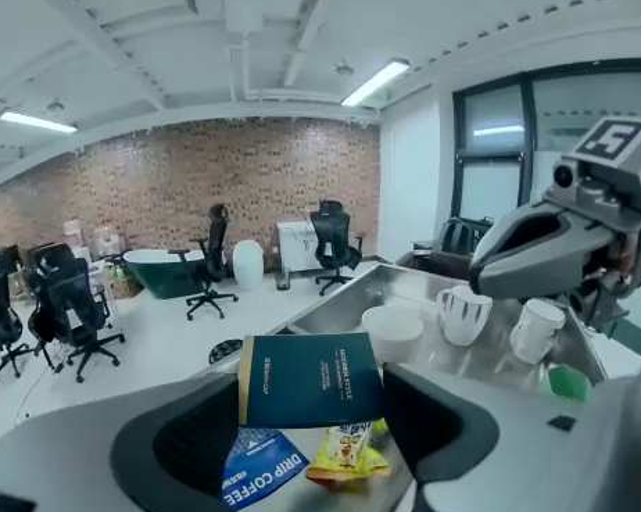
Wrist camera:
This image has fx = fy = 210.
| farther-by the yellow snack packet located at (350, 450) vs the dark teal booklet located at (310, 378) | 5 cm |
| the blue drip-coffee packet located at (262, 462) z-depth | 15 cm |
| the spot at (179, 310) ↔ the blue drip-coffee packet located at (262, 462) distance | 268 cm |
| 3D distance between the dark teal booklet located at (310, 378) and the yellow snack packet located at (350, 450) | 13 cm |
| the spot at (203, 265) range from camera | 207 cm |
